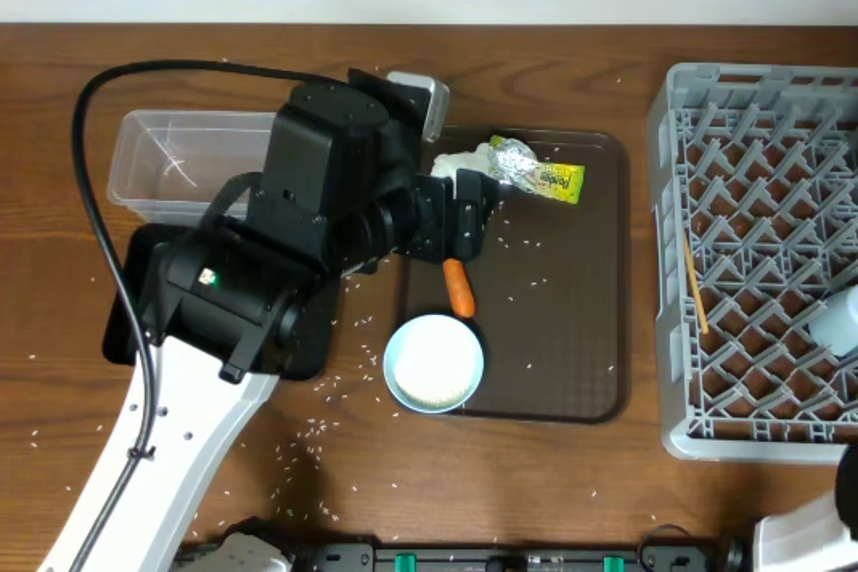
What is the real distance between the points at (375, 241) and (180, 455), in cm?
18.2
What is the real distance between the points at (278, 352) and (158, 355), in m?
0.062
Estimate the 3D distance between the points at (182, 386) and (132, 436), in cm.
3.6
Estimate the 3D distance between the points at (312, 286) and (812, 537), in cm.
44.9
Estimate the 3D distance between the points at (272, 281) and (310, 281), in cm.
2.7
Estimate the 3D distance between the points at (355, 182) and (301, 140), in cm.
4.6
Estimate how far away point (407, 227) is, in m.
0.517
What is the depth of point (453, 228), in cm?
54.0
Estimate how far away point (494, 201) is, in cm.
58.5
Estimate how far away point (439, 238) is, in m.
0.525
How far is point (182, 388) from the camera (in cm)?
38.2
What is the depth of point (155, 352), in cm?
38.7
